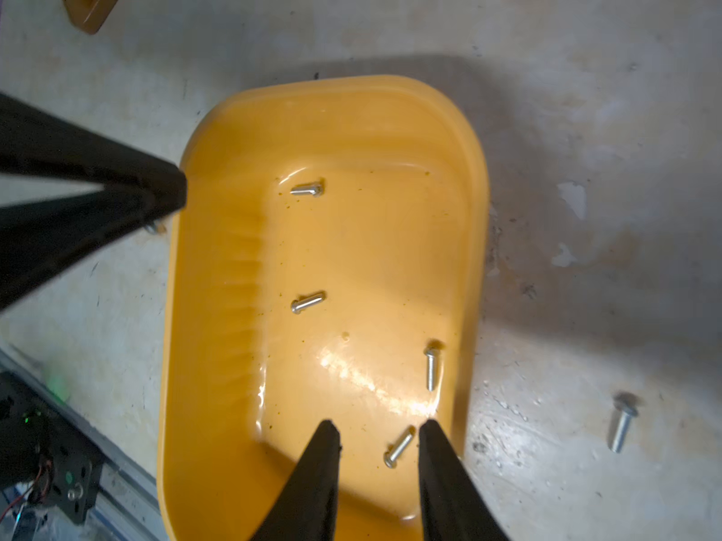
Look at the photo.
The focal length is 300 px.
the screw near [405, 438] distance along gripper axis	5.9 centimetres
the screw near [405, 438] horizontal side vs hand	Right
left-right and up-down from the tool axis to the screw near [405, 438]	2.6 centimetres right; 8.2 centimetres down
